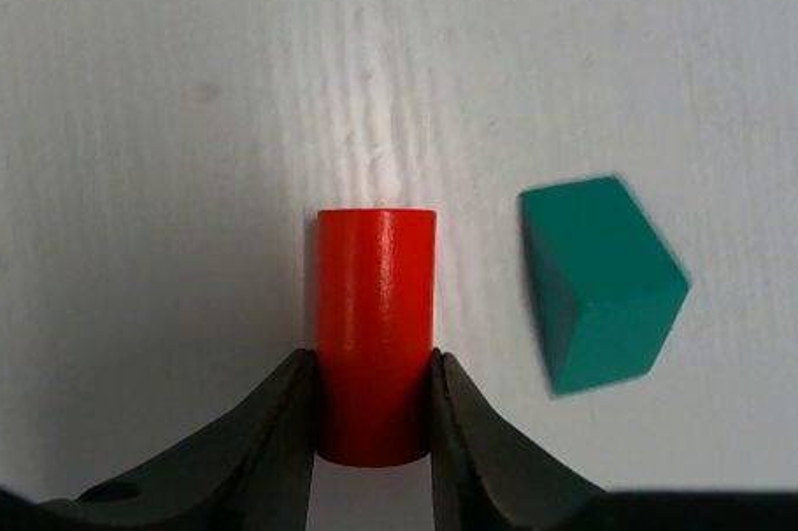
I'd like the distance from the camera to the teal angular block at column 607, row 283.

14.1 cm

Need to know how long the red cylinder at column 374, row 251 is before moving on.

4.9 cm

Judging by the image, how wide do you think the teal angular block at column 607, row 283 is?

3.2 cm

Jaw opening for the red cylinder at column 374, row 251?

2.2 cm

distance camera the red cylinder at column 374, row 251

13.0 cm

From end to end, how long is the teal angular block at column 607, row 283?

4.8 cm

